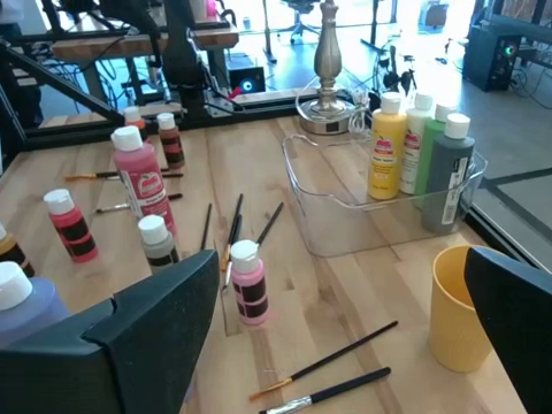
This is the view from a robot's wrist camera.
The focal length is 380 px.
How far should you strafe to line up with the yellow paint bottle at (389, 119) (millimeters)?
89 right

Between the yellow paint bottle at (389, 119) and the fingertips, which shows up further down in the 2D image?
the fingertips

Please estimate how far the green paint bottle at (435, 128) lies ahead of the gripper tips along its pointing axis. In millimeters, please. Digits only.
401

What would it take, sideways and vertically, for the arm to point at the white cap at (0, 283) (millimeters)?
222 left, 80 down

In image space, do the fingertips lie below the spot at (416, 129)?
yes

